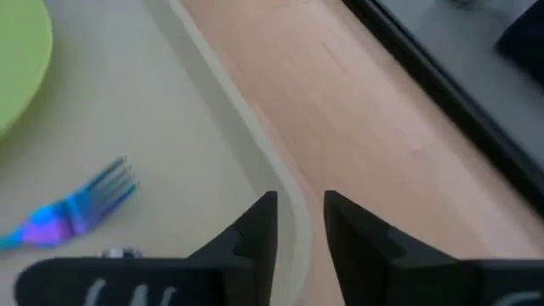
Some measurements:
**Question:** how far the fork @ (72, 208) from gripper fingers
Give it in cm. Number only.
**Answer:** 11.5

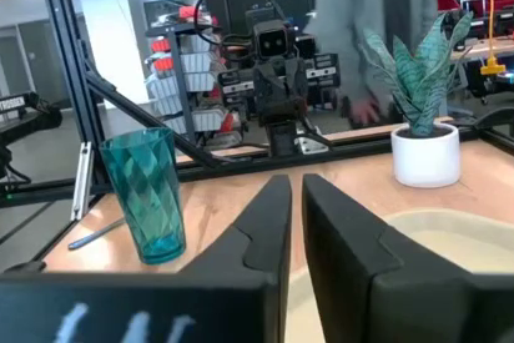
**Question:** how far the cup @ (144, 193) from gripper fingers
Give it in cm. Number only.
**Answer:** 37.7

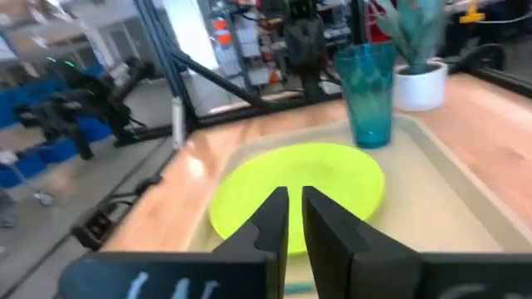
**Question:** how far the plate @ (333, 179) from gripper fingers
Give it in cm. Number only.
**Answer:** 27.6

